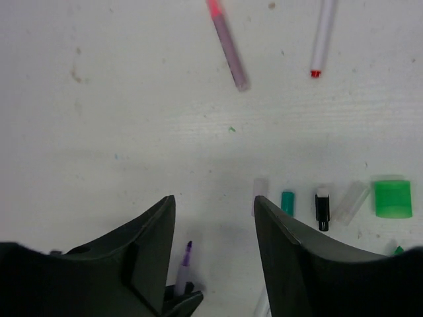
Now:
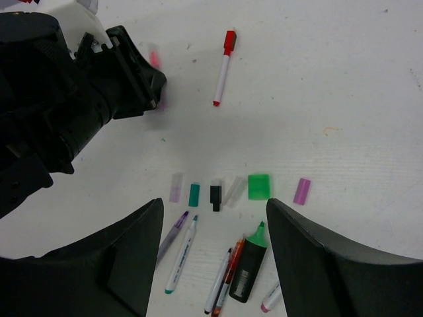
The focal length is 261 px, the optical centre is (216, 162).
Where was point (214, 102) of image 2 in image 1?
[313, 72]
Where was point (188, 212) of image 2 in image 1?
hidden
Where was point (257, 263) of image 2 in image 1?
hidden
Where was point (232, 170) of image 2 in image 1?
[345, 173]
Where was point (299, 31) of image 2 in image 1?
out of view
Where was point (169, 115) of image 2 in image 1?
[238, 94]
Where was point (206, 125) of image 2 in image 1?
[299, 106]
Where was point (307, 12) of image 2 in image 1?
out of view
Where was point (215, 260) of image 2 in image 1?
hidden
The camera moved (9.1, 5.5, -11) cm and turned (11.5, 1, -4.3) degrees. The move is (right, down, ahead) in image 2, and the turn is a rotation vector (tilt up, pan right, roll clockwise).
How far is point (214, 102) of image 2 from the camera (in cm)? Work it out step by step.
Same point in image 1: (313, 72)
Lens distortion: small
Without the rotation = (313, 72) rotated by (-11.5, -1, 4.3) degrees = (308, 135)
Shift in x = 308 - 214 = 94 px
Pixels from centre = 308 - 216 = 92 px
Depth = (focal length * move right - pixels from centre * move ahead) / shift = (261 * 9.1 - 92 * (-11)) / 94 = (2375.1 - (-1012)) / 94 = 3387.1 / 94 = 36.0 cm
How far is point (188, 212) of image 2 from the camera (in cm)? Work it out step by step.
Same point in image 1: hidden, so can't triangulate
Depth ~ 35.6 cm
